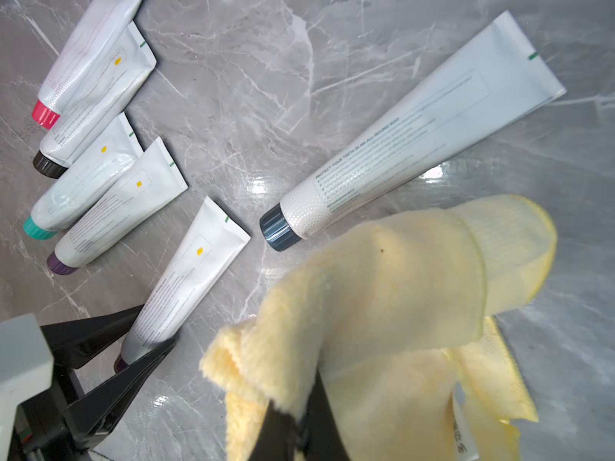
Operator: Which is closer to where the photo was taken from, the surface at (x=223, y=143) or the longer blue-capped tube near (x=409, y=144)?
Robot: The longer blue-capped tube near (x=409, y=144).
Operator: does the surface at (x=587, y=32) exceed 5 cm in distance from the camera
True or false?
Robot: True.
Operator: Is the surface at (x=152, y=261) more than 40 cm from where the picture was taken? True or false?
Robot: False.
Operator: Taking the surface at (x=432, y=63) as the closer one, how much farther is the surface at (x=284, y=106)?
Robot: 3.2 cm.
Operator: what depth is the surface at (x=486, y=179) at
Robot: 14.7 cm.
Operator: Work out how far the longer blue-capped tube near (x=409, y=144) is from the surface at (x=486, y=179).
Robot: 4.5 cm.
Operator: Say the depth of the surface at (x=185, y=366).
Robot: 23.9 cm.
